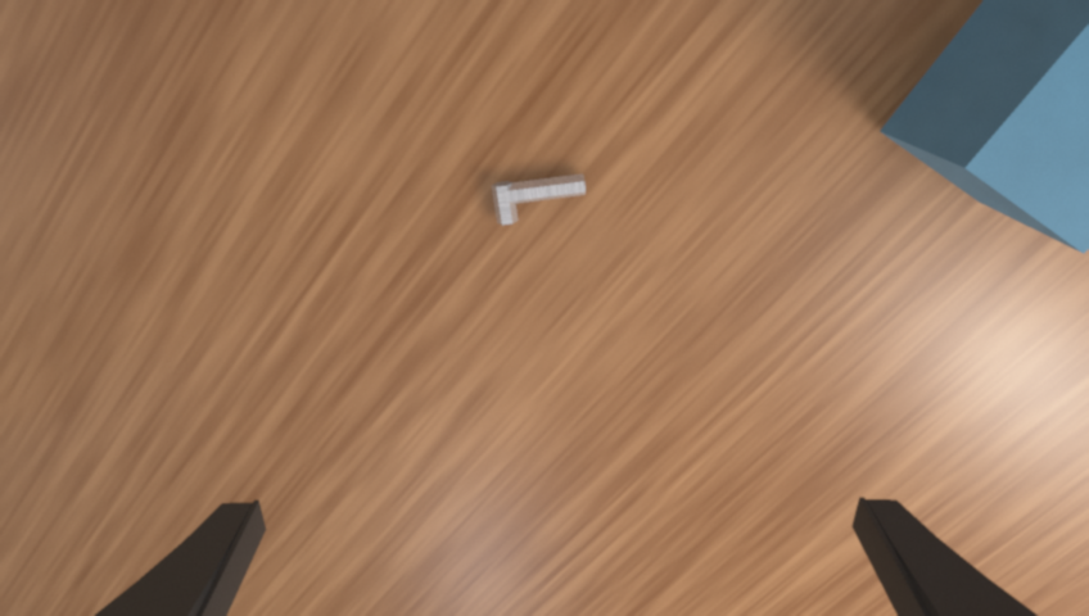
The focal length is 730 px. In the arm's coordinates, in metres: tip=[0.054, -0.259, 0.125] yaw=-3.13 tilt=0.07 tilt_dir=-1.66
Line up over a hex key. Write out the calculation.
Hex key: pixel (533, 193)
Going straight down, the gripper lands at: (546, 206)
Gap right in the image ≈ -0.006 m
Gap up in the image ≈ 0.007 m
Image right, in the arm's axes = (cos(yaw), sin(yaw)) = (cos(-3.13), sin(-3.13)) = (-1.000, -0.012)
Image up, in the arm's axes = (-sin(yaw), cos(yaw)) = (0.012, -1.000)
Move = gap right × image right + gap up × image up = -0.006 × (-1.000, -0.012) + 0.007 × (0.012, -1.000) = (0.006, -0.007) m
Target = tip + move = (0.054, -0.259) + (0.006, -0.007) = (0.060, -0.266) m
Distance to move = √(0.006² + (-0.007)²) = 0.009 m
Lined up already (within 0.02 m)? 0.009 < 0.02, so yes
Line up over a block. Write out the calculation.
Block: pixel (1011, 114)
Going straight down, the gripper lands at: (546, 206)
Gap right in the image ≈ 0.144 m
Gap up in the image ≈ 0.046 m
Image right, in the arm's axes = (cos(yaw), sin(yaw)) = (cos(-3.13), sin(-3.13)) = (-1.000, -0.012)
Image up, in the arm's axes = (-sin(yaw), cos(yaw)) = (0.012, -1.000)
Move = gap right × image right + gap up × image up = 0.144 × (-1.000, -0.012) + 0.046 × (0.012, -1.000) = (-0.143, -0.048) m
Target = tip + move = (0.054, -0.259) + (-0.143, -0.048) = (-0.089, -0.307) m
Distance to move = √((-0.143)² + (-0.048)²) = 0.151 m
Lined up already (within 0.02 m)? 0.151 ≥ 0.02, so no
